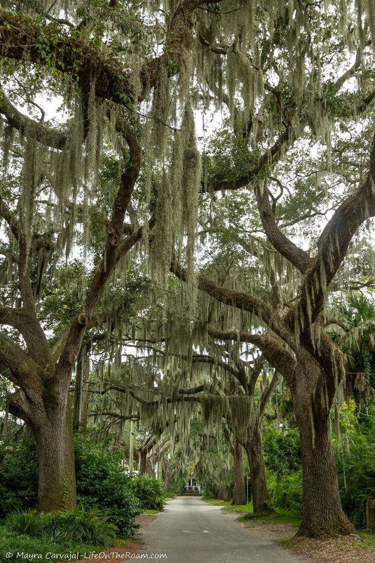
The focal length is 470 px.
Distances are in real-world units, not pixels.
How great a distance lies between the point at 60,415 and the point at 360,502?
6642 mm

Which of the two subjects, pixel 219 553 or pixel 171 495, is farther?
pixel 171 495

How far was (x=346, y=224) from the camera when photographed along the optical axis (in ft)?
22.8

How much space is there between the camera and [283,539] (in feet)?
29.9

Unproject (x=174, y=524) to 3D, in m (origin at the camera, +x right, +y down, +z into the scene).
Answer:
(-0.35, 6.76, 13.12)

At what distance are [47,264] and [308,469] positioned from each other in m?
6.97

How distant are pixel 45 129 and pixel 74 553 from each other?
5871mm

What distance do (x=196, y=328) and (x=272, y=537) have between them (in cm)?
485

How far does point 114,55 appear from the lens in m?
5.80

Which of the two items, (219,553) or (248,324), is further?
(248,324)

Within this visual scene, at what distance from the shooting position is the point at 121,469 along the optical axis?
980cm

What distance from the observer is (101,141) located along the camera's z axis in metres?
6.34

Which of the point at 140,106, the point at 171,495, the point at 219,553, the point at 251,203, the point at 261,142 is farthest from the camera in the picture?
the point at 171,495

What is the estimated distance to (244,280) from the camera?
11.5 metres

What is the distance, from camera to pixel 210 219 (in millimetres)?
11078

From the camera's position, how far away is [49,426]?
8195 millimetres

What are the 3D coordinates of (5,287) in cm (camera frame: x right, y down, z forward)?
(-420, 15, 1090)

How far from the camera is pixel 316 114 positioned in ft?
25.8

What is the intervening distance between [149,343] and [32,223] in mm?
7616

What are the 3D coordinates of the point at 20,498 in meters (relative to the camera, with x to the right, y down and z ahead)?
(-3.06, 3.96, 8.62)

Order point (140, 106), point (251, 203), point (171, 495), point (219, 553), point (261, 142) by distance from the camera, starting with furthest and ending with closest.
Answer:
point (171, 495), point (251, 203), point (261, 142), point (219, 553), point (140, 106)

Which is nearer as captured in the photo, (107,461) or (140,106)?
(140,106)

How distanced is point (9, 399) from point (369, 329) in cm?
826
